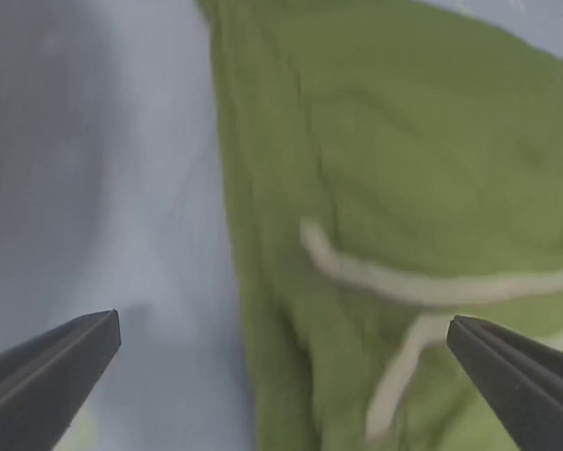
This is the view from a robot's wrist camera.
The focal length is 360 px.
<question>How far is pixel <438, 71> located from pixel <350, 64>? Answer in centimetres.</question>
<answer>7.5</answer>
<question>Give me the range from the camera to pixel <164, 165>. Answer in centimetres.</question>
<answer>13.6</answer>
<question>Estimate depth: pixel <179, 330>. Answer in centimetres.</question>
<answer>12.6</answer>
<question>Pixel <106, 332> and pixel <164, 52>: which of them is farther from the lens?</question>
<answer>pixel <164, 52></answer>
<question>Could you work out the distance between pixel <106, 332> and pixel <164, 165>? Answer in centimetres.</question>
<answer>6.8</answer>
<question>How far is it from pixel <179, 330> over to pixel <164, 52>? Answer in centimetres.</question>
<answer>11.8</answer>
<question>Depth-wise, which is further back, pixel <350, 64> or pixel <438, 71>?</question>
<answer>pixel <438, 71></answer>
